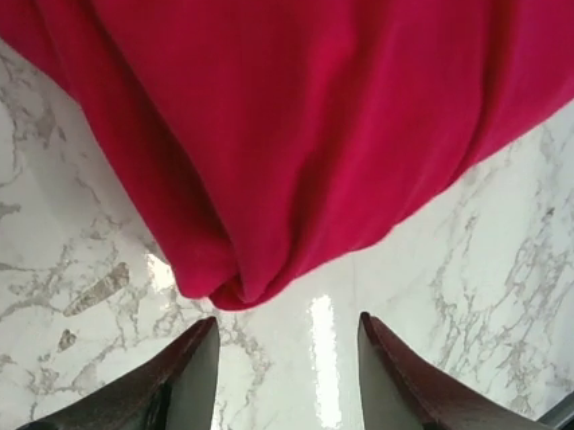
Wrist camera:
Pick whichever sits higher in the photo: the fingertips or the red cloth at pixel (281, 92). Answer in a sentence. In the photo, the red cloth at pixel (281, 92) appears higher than the fingertips.
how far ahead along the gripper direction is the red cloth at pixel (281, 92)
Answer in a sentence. In the pointing direction, the distance still to close between the jaws and the red cloth at pixel (281, 92) is 0.044 m.
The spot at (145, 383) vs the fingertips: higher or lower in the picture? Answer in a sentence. The spot at (145, 383) is lower in the picture.
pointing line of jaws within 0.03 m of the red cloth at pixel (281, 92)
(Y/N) N.
